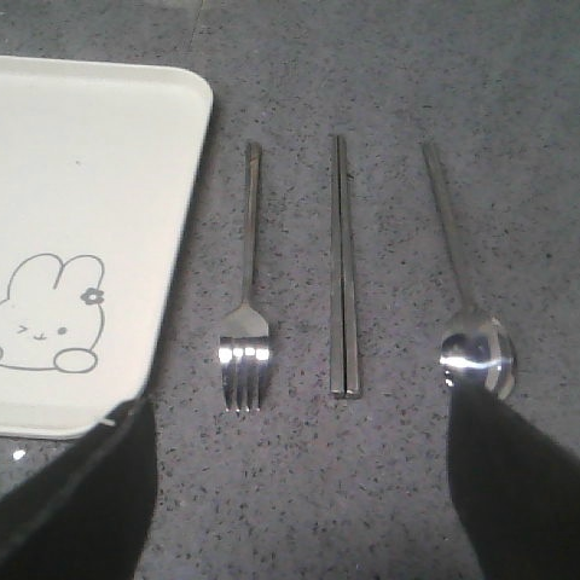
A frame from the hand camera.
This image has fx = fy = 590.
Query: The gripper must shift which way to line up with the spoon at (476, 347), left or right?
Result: right
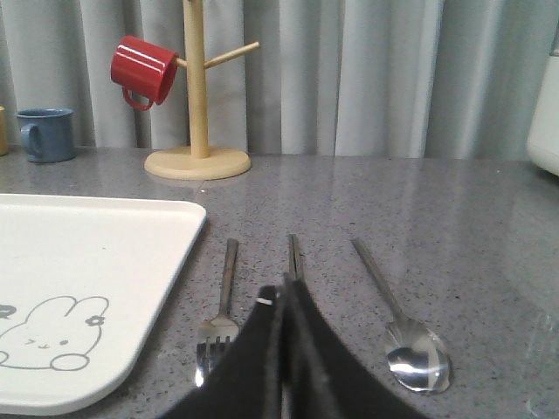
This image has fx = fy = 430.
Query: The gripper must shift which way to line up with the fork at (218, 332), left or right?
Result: left
